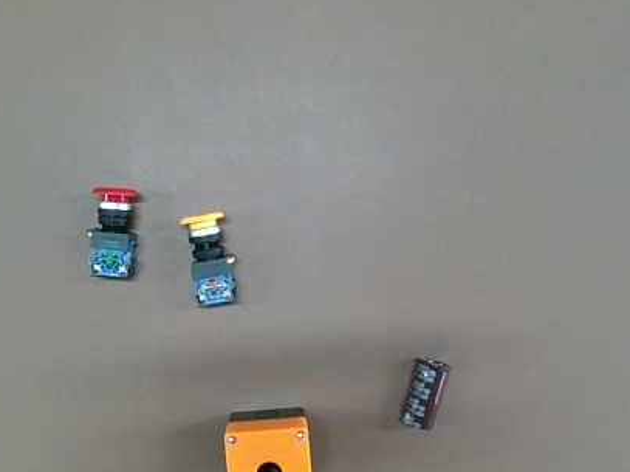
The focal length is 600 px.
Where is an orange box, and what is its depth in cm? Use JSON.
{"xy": [267, 441], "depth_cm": 50.9}
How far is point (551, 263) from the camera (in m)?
0.549
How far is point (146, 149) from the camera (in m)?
0.530
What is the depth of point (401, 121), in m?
0.529
